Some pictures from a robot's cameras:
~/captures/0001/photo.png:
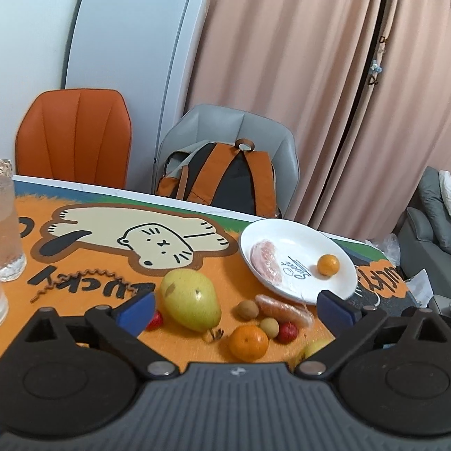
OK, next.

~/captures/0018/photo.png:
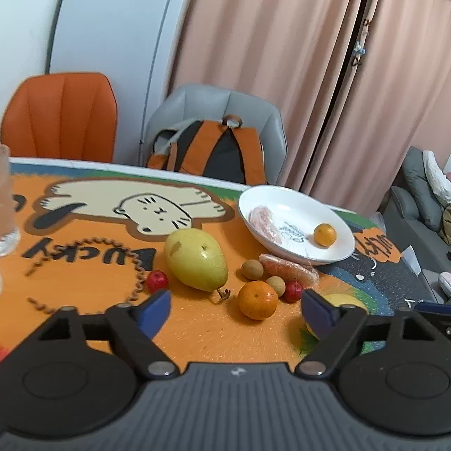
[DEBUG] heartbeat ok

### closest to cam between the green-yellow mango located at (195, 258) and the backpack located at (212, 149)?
The green-yellow mango.

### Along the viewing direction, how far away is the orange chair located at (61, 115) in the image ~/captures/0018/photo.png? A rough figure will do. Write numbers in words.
Seventy-four centimetres.

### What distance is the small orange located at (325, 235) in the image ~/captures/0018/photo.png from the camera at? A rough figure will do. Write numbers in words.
Forty centimetres.

